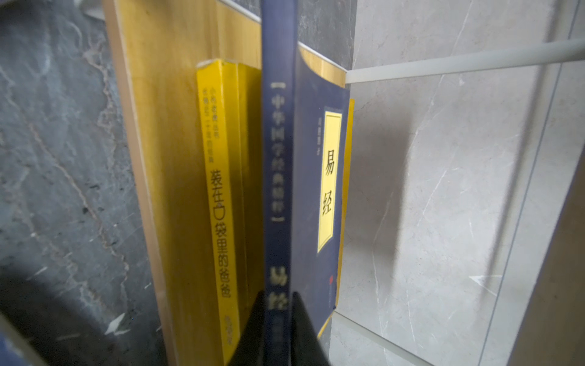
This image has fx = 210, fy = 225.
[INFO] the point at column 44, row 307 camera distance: 8.3 cm
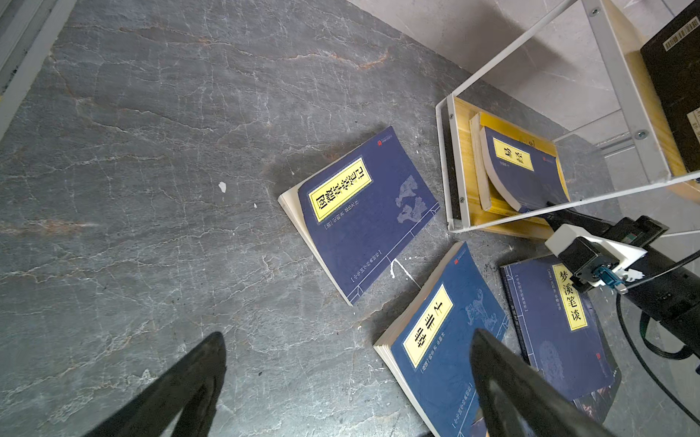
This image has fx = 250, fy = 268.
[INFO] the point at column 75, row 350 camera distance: 17.7 cm
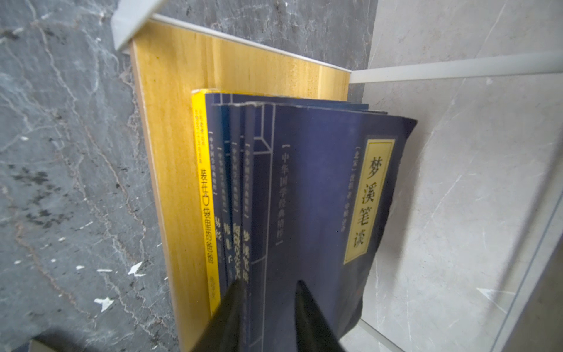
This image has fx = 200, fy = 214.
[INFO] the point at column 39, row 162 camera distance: 9.8 cm
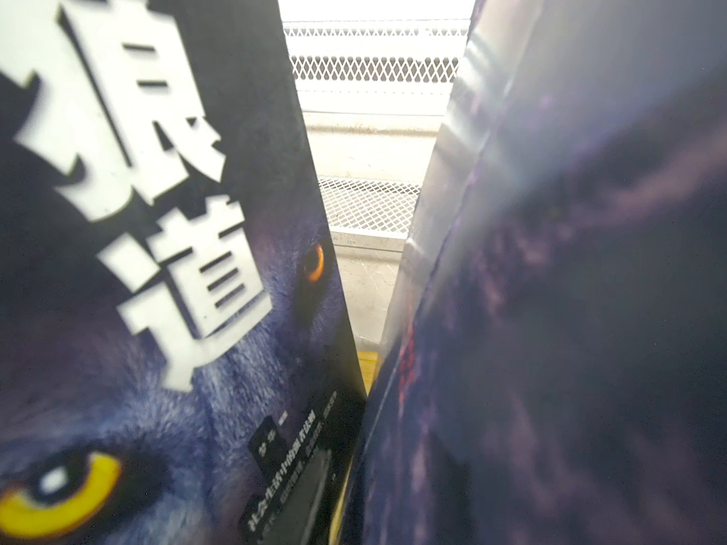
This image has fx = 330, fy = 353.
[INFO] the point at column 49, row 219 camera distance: 7.2 cm
